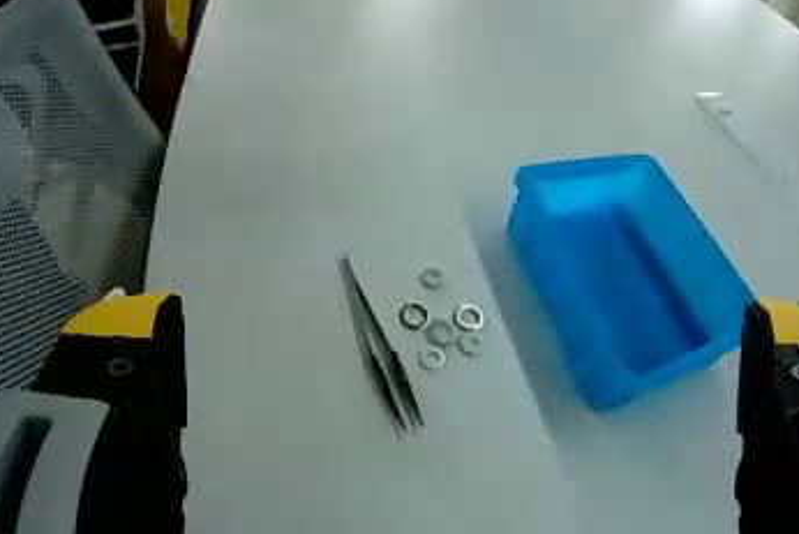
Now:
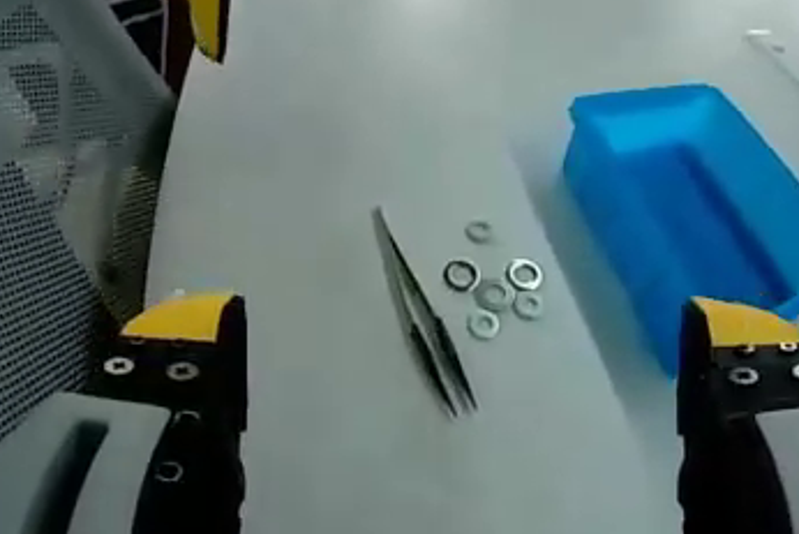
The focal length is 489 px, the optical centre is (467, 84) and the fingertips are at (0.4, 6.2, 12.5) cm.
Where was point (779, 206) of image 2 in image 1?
[700, 269]
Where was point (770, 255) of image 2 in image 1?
[690, 311]
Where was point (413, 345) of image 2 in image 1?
[372, 372]
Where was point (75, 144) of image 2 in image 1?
[76, 186]
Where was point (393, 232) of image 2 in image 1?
[358, 277]
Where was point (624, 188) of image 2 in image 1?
[561, 248]
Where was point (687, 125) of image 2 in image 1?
[623, 191]
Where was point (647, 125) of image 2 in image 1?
[586, 191]
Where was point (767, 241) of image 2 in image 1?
[689, 298]
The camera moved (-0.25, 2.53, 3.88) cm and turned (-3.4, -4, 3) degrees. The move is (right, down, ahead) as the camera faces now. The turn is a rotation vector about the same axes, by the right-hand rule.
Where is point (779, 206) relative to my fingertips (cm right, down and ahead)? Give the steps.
In image 1: (700, 269)
Lens distortion: too large to triangulate
Estimated depth ≈ 25.1 cm
Right of the camera ≈ 19.3 cm
Down from the camera ≈ 7.6 cm
From the fingertips = (right, down, depth) - fingertips = (19.3, 7.6, 25.1) - (0.4, 6.2, 12.5) = (18.9, 1.4, 12.6) cm
Is that point where the fingertips would close? no
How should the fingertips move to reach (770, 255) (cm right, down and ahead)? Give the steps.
In image 1: (690, 311)
Lens distortion: too large to triangulate
Estimated depth ≈ 25.1 cm
Right of the camera ≈ 19.0 cm
Down from the camera ≈ 10.7 cm
From the fingertips = (right, down, depth) - fingertips = (19.0, 10.7, 25.1) - (0.4, 6.2, 12.5) = (18.6, 4.5, 12.6) cm
Is that point where the fingertips would close? no
